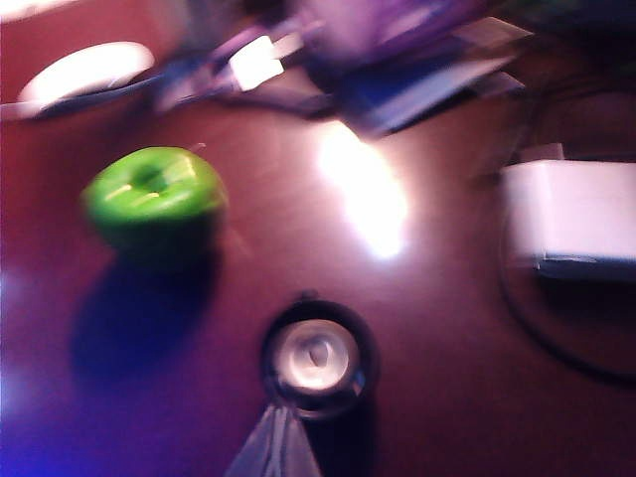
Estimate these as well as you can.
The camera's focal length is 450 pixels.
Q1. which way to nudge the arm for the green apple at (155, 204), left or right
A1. left

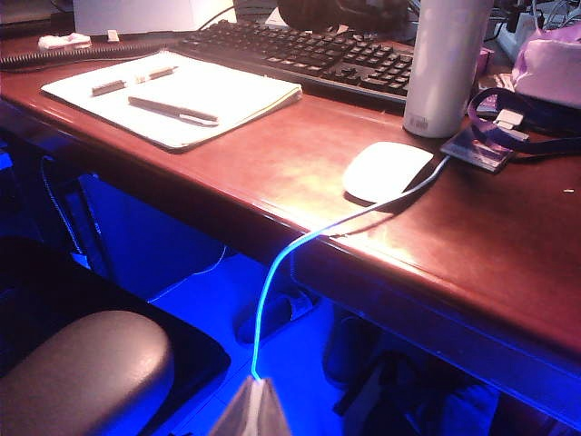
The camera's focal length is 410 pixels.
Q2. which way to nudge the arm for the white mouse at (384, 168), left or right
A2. right

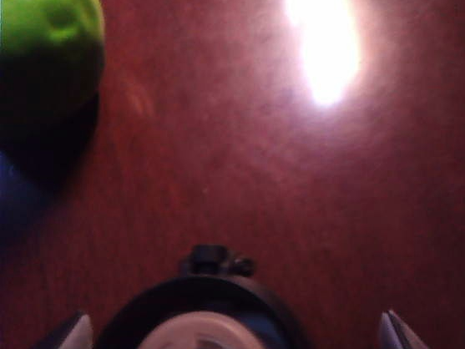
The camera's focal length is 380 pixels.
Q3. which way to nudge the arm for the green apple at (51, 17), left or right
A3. left

